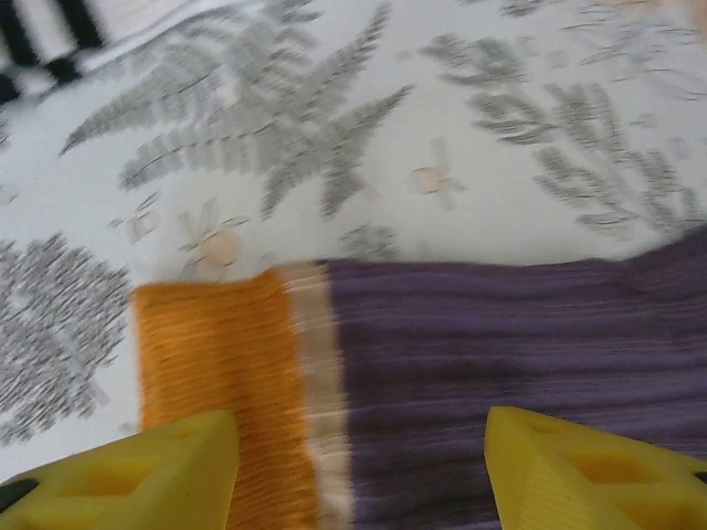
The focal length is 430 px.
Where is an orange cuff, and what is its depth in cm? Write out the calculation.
Position in the image: (214, 374)
Edge pixels: (143, 416), (304, 398)
Apparent span = √((304 - 143)² + (416 - 398)²) = 162 px
Actual span ≈ 4.4 cm
Depth = focal length × actual span / apparent span = 430 × 4.4 / 162 = 11.7 cm
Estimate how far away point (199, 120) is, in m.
0.135
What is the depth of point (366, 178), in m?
0.134
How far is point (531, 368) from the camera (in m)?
0.123
